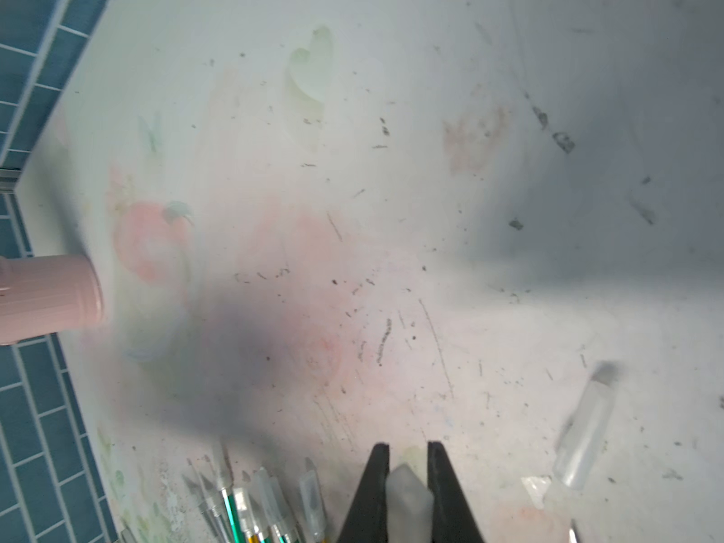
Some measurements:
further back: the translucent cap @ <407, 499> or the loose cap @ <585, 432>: loose cap
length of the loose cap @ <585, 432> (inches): 1.9
